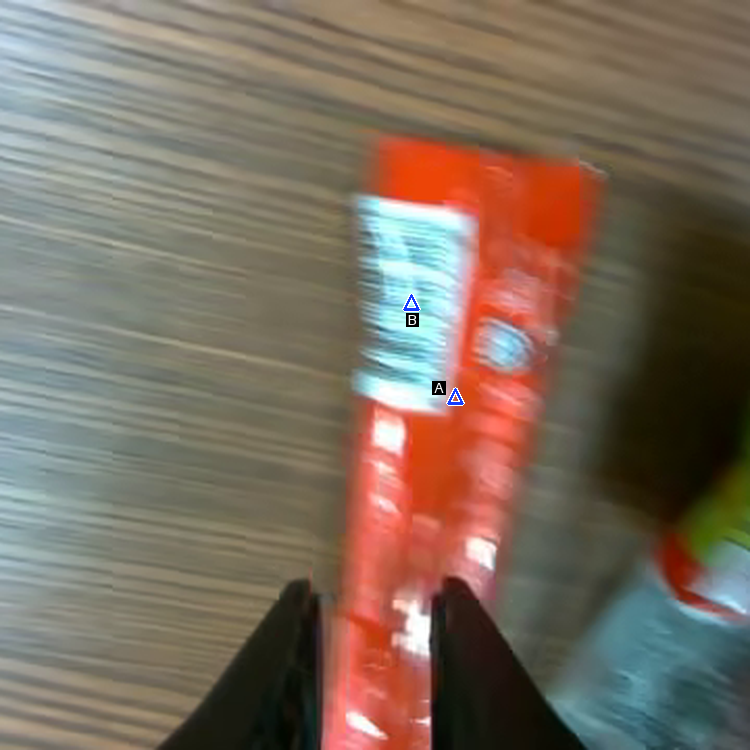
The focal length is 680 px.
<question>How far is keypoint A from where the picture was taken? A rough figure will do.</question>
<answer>The depth is 11 cm.</answer>
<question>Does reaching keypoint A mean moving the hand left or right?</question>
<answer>Should be right.</answer>
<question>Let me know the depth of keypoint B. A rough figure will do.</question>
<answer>Close to 10 cm.</answer>
